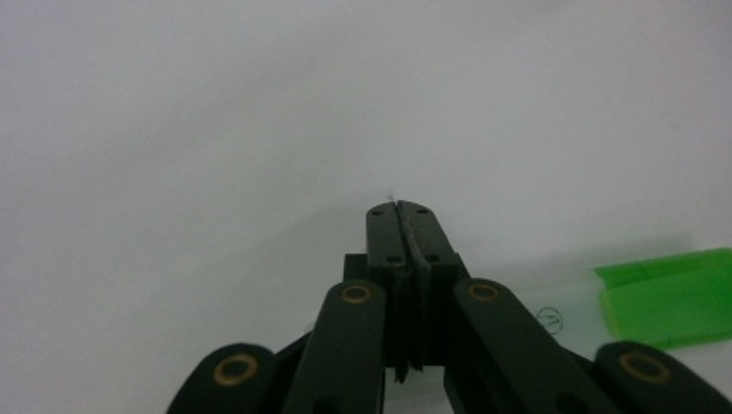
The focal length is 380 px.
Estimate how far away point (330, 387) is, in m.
0.05
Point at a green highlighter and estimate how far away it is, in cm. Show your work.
Location: (667, 295)
Edge pixels: (663, 257), (677, 345)
Apparent size = √((677 - 663)² + (345 - 257)²) = 89 px
Physical size ≈ 2.4 cm
Distance = focal length · physical size / apparent size = 380 · 2.4 / 89 = 10.2 cm
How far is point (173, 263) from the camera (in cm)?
11.9
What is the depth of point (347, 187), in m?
0.12
